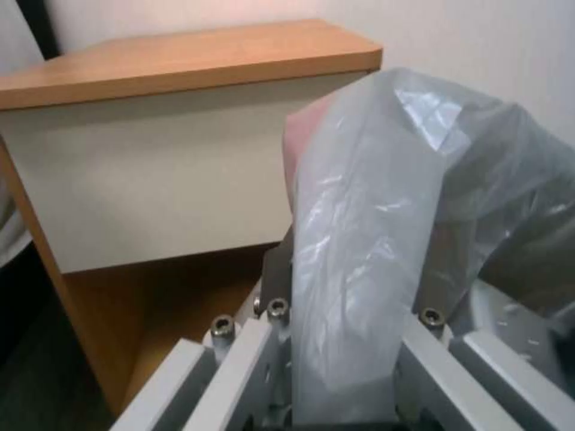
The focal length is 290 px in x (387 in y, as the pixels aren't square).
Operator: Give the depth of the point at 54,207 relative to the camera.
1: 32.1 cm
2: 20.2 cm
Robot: 1: 32.1 cm
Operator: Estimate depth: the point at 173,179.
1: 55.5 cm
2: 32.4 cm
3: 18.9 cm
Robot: 2: 32.4 cm
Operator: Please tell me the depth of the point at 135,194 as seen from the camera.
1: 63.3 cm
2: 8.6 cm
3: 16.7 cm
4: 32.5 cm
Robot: 4: 32.5 cm
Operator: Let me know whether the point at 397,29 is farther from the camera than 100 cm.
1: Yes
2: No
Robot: 2: No
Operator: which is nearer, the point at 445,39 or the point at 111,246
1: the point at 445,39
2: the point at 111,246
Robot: 2: the point at 111,246
